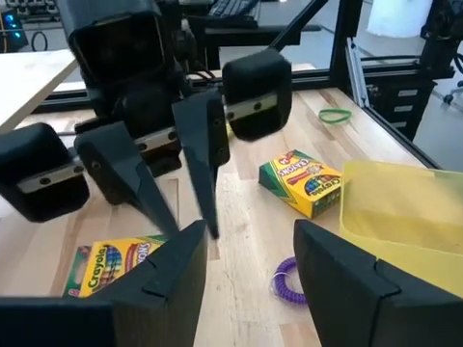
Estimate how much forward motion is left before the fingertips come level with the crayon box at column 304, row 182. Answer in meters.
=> Approx. 0.275 m.
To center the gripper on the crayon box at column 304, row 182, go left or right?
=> Right.
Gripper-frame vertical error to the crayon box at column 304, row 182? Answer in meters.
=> Down 0.088 m.
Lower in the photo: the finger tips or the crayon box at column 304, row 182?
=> The finger tips.
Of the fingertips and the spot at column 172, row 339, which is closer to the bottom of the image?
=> The spot at column 172, row 339.
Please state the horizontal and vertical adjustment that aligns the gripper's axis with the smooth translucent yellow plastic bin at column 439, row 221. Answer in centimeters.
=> Right 24.5 cm; down 12.0 cm.
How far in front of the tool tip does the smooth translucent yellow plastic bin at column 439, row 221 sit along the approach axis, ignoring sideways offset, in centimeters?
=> Approx. 23.3 cm.
